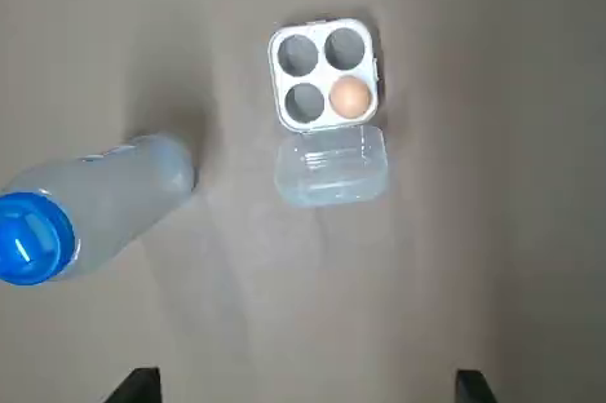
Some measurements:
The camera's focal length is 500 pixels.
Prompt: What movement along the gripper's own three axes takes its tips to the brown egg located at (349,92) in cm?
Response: 1.3 centimetres right, then 12.6 centimetres up, then 34.2 centimetres forward

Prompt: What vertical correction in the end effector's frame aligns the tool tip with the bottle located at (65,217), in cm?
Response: 2.7 centimetres up

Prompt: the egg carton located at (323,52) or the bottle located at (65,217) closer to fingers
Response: the bottle

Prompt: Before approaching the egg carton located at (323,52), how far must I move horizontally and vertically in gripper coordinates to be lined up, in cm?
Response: 1.2 centimetres left, then 16.7 centimetres up

